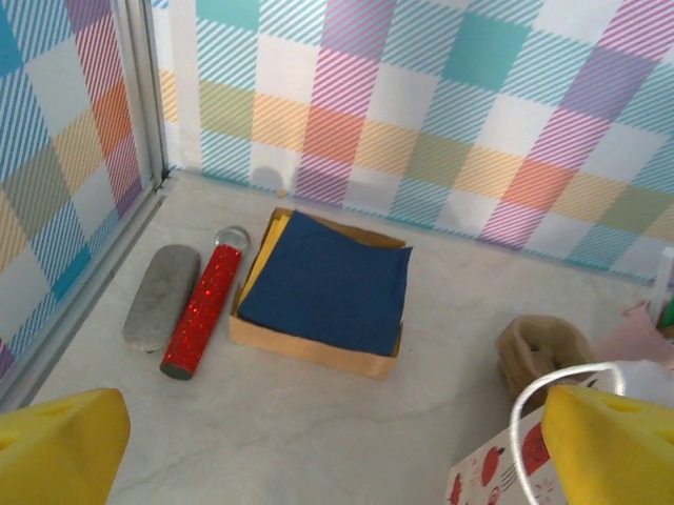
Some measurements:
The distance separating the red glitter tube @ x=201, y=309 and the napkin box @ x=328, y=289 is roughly 168 mm.
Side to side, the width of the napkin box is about 214 mm.
